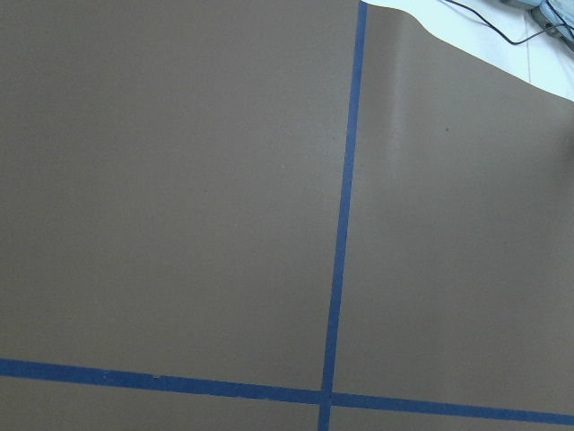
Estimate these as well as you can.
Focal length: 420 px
Query: Tell which is farther away: the spot at column 394, row 378 or the spot at column 198, row 272.
Result: The spot at column 394, row 378 lies farther out.
Query: Tell which is farther away: the spot at column 401, row 94 or the spot at column 96, row 153.
Result: The spot at column 401, row 94 lies farther out.
Query: Tell which is farther away: the spot at column 120, row 58 or the spot at column 78, row 388.
Result: The spot at column 120, row 58 lies farther out.
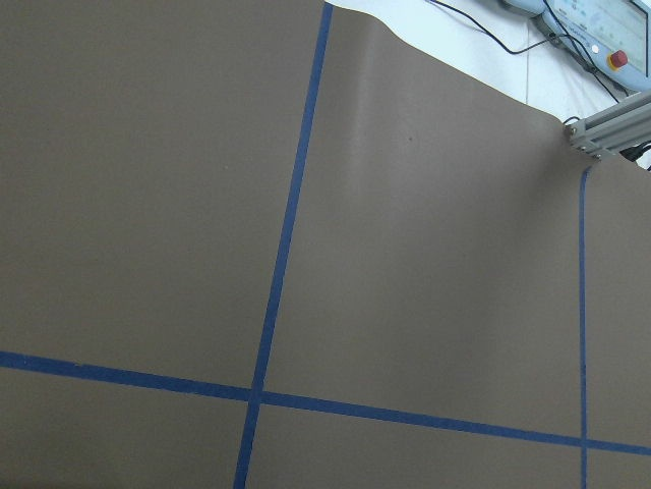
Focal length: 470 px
Query: Tell which is farther away: the spot at column 338, row 352 or the spot at column 175, row 383.
Result: The spot at column 338, row 352 lies farther out.
Query: Tell which is farther away: the spot at column 386, row 83 or the spot at column 70, row 430.
Result: The spot at column 386, row 83 lies farther out.
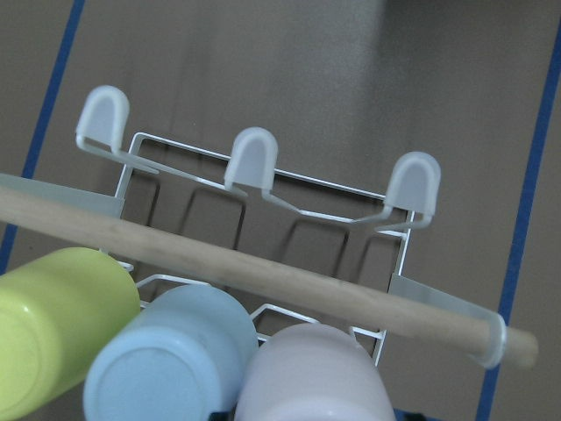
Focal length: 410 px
Query: Tell which is farther away: the spot at column 401, row 13 or the spot at column 91, row 306.
Result: The spot at column 401, row 13 lies farther out.
